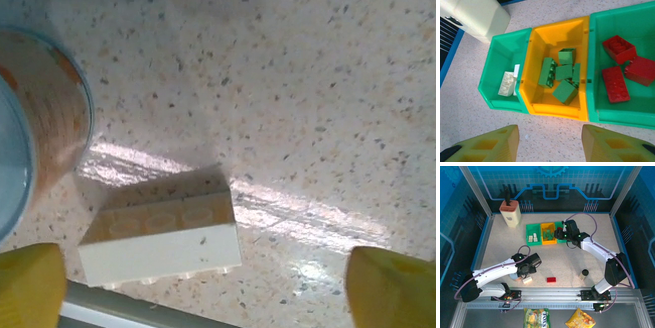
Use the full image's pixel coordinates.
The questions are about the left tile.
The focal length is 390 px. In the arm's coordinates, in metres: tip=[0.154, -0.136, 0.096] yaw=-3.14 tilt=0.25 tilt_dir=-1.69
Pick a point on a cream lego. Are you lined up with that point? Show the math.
Cream lego: pixel (161, 242)
Spot straight below the gripper: (199, 155)
Offset right in the picture ≈ -0.015 m
Offset up in the picture ≈ -0.026 m
Picture right, in the arm's axes = (cos(yaw), sin(yaw)) = (cos(-3.14), sin(-3.14)) = (-1.000, -0.002)
Picture up, in the arm's axes = (-sin(yaw), cos(yaw)) = (0.002, -1.000)
Move = offset right · picture right + offset up · picture up = -0.015 · (-1.000, -0.002) + (-0.026) · (0.002, -1.000) = (0.015, 0.026) m
Goal = tip + move = (0.154, -0.136) + (0.015, 0.026) = (0.169, -0.110) m
Distance to move = √(0.015² + 0.026²) = 0.030 m
Lined up (within 0.02 m)? 0.030 ≥ 0.02, so no
